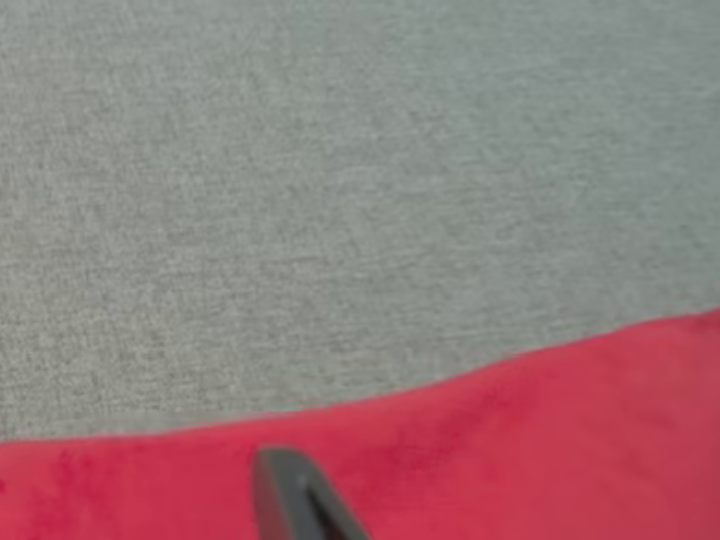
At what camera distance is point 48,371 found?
0.580 feet

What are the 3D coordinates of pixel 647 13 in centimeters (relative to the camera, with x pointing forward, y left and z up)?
(34.2, -9.1, 8.2)

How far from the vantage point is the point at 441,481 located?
178 millimetres

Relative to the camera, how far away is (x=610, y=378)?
20.4 cm

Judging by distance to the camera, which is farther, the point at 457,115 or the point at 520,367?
the point at 457,115

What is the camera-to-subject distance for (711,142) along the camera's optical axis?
29.2cm

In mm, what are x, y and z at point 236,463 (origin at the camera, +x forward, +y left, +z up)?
(168, 22, -36)

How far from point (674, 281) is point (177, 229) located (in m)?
0.120

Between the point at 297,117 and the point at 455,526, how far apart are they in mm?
122

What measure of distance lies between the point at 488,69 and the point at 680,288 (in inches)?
3.37

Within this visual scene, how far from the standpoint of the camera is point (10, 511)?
5.73 inches

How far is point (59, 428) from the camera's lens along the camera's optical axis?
0.169 meters

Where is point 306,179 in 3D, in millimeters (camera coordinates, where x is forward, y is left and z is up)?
(235, 13, 22)

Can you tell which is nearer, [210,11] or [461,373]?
[461,373]

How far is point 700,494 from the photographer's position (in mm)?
194

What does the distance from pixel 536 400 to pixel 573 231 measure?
0.066m

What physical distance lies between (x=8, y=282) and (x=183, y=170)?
0.057 meters

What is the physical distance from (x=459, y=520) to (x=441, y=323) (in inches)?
2.07

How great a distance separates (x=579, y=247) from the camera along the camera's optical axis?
0.805 ft

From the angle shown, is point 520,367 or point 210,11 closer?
point 520,367

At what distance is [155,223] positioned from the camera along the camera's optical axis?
0.695ft
